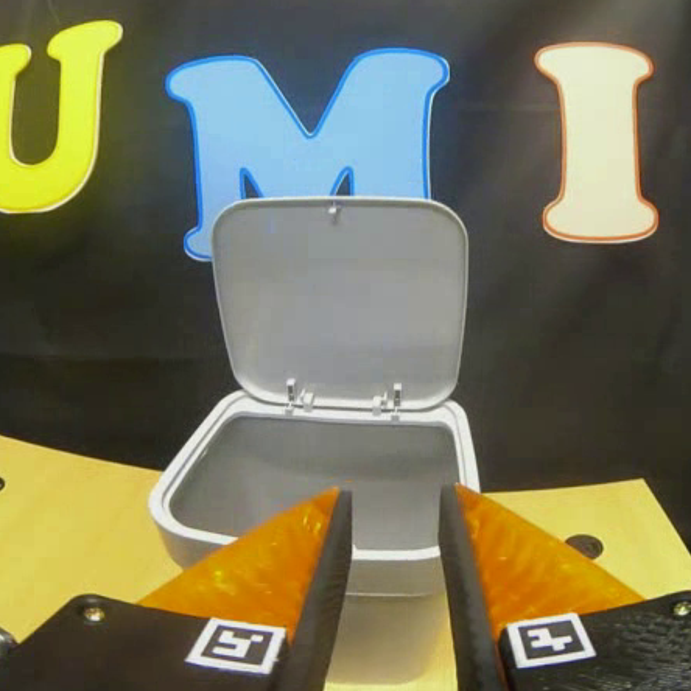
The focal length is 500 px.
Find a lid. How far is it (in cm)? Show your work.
Location: (341, 268)
Edge pixels: (218, 303), (464, 303)
Size in the image = 464 - 218 = 246 px
Actual size ≈ 19.0 cm
Depth = focal length × actual size / size in the image = 500 × 19.0 / 246 = 38.6 cm
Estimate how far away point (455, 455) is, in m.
0.356
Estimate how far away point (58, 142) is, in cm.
52.4
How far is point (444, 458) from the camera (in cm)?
39.6
